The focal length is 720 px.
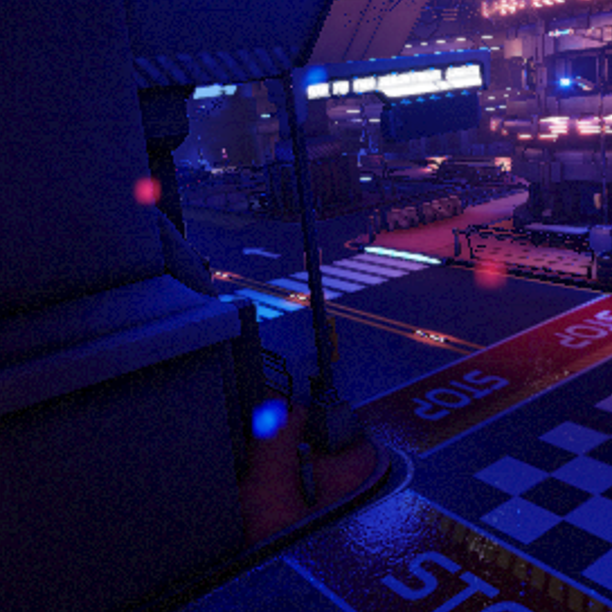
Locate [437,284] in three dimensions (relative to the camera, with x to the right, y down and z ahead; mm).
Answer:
(4443, -852, 24567)

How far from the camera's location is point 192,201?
49.1 m

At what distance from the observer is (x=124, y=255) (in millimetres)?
10034

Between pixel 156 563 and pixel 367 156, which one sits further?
pixel 367 156

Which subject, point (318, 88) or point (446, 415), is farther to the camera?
point (446, 415)

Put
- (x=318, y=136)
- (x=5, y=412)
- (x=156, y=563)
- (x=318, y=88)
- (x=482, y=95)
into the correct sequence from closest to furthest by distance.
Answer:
(x=5, y=412), (x=156, y=563), (x=318, y=88), (x=318, y=136), (x=482, y=95)

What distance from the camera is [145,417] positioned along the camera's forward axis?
1022 centimetres

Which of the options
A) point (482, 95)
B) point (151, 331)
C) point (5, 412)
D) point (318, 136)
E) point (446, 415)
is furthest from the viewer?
point (482, 95)

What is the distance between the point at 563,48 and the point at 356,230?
42.3 feet

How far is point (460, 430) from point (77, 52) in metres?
10.2

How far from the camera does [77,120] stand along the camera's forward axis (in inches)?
365

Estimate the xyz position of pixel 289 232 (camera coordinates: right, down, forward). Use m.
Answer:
(-0.87, -3.82, 35.85)

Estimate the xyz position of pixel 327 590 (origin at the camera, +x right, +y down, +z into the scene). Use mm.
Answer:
(294, 4010, 10902)

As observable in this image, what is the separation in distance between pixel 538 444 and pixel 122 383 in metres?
8.16

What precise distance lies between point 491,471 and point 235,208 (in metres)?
33.0

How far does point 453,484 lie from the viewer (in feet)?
42.9

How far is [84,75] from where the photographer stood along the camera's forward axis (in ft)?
30.2

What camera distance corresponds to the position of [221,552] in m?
11.4

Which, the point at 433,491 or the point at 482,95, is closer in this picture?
the point at 433,491

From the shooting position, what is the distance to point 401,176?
1910 inches

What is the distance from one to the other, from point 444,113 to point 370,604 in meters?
9.38

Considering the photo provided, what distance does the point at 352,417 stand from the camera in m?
14.5

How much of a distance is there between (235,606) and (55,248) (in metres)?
5.67
